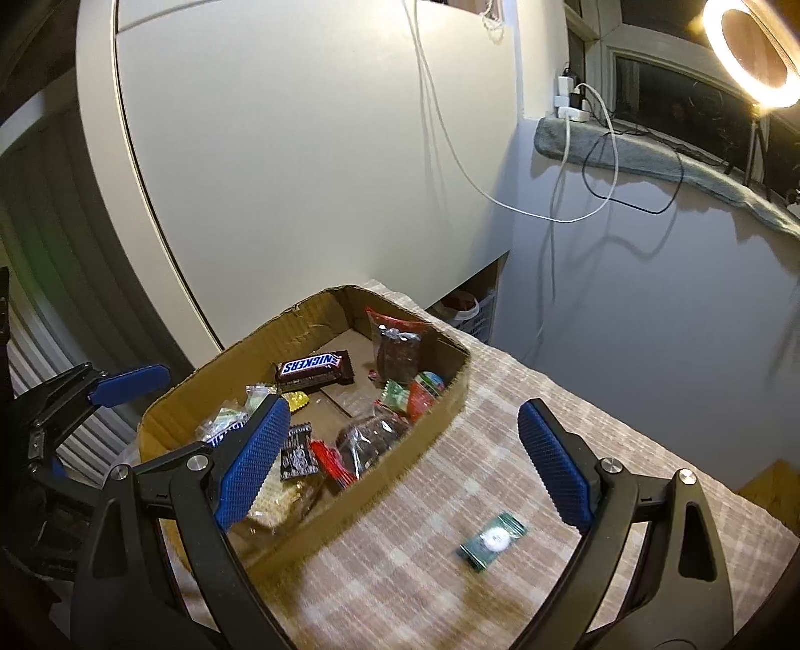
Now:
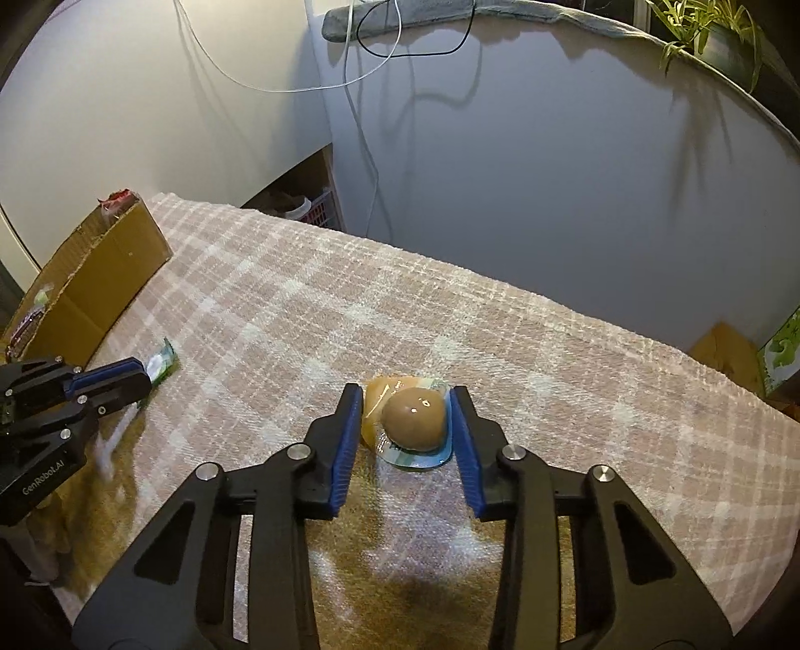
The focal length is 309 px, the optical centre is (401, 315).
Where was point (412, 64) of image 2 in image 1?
[613, 208]
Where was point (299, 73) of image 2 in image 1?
[503, 179]
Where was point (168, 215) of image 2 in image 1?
hidden
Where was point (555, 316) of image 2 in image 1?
[728, 494]
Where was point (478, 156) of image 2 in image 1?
[645, 306]
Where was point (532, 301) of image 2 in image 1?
[721, 486]
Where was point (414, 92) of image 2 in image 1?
[607, 233]
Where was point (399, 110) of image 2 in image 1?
[589, 246]
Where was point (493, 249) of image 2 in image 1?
[630, 383]
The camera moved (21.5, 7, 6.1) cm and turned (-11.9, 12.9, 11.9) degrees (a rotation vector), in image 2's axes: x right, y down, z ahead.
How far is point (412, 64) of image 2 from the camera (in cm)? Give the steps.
Match in image 1: (613, 208)
Lens distortion: too large to triangulate
Depth ≈ 40.5 cm
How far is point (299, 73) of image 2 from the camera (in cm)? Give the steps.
Match in image 1: (503, 179)
Lens distortion: too large to triangulate
Depth ≈ 44.6 cm
